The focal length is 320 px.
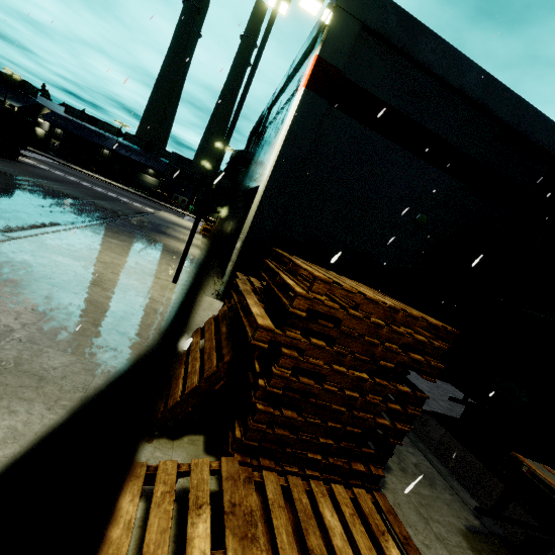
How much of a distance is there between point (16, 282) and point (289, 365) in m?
6.28

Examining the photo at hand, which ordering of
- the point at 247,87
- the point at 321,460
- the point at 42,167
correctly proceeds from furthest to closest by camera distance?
1. the point at 42,167
2. the point at 247,87
3. the point at 321,460

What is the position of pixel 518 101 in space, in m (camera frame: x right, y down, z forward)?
(8.78, -6.38, 12.10)

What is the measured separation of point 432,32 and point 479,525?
44.1ft

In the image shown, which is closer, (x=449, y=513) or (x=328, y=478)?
(x=328, y=478)

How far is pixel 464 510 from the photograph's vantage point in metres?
5.14

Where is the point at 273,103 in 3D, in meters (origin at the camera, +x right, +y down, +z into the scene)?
(-0.23, -10.34, 19.86)

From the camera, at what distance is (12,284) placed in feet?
20.8

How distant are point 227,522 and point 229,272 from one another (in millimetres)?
9070

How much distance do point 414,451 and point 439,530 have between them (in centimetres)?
206

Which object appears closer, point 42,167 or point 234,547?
point 234,547

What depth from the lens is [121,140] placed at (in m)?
73.0

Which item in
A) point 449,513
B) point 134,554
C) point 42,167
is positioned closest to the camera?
point 134,554

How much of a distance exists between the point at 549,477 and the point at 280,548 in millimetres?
3889

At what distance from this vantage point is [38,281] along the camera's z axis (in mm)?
6962

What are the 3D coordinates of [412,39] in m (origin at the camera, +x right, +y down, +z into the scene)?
(4.40, -7.67, 10.86)

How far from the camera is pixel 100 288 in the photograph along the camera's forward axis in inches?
315

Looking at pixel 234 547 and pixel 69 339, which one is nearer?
pixel 234 547

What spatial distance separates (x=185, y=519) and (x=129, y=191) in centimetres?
5963

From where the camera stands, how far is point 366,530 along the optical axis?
3455mm

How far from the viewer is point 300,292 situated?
3156 millimetres

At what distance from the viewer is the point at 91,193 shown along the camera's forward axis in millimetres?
29751

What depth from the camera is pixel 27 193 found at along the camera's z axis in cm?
1741
